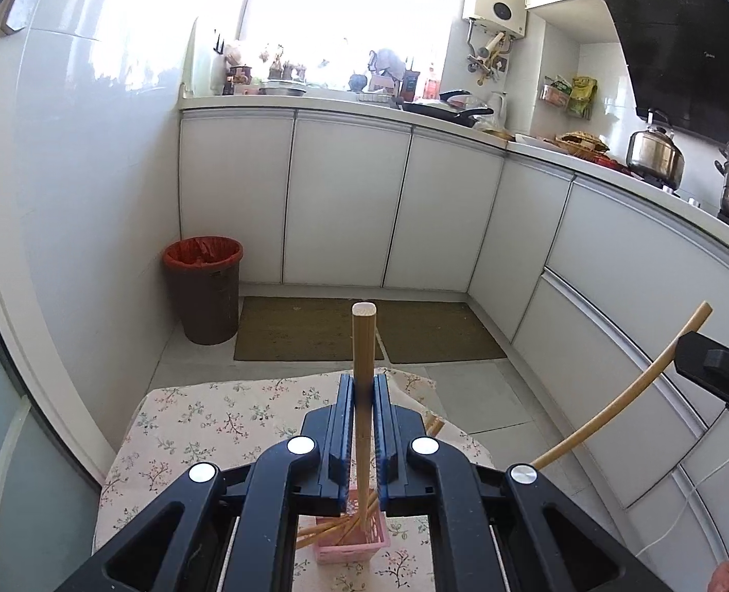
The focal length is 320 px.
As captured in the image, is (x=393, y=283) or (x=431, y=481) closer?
(x=431, y=481)

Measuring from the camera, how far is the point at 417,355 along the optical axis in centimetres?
110.2

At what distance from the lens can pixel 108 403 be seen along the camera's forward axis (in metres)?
0.519

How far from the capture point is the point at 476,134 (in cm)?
102.3

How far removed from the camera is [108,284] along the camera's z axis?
1.796ft

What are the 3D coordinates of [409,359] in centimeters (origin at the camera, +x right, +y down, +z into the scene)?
(15.6, 21.9, 107.7)

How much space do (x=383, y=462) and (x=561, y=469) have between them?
3.183 feet

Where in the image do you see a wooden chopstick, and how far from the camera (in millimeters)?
[363,341], 106 millimeters

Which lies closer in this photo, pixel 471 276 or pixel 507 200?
pixel 507 200

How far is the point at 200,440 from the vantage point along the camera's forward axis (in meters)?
0.407

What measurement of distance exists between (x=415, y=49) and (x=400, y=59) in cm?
37.4

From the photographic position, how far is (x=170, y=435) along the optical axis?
40.0 cm

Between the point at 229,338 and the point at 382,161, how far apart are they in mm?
809

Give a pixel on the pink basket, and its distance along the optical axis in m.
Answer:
[352, 539], 0.288 m

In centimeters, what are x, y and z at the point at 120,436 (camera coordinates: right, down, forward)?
(-59.5, 33.5, 54.3)

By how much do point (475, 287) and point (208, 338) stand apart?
3.596 feet

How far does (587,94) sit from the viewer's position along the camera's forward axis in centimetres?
104.5

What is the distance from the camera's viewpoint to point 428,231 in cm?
122.0

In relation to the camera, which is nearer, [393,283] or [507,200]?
[507,200]
